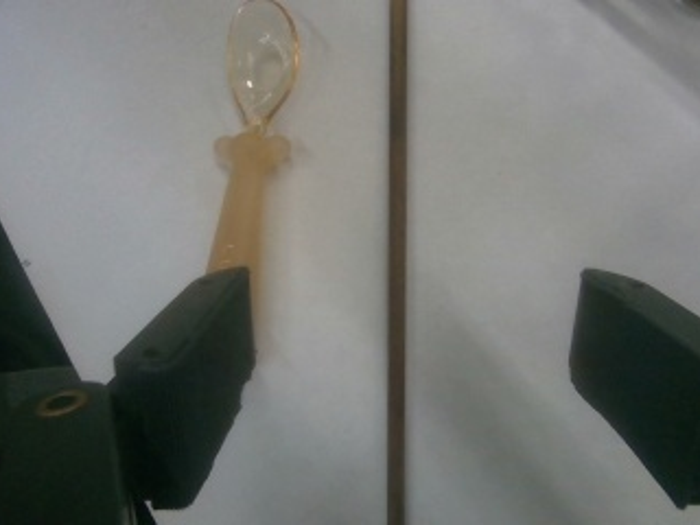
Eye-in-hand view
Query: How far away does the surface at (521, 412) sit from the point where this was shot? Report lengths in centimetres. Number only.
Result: 14.0
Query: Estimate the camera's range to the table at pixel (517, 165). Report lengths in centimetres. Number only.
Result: 16.0
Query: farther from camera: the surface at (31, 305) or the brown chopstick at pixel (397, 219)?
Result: surface at (31, 305)
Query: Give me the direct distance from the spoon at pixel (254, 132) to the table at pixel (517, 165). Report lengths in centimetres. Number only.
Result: 9.3
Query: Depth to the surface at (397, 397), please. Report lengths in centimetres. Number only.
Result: 14.7
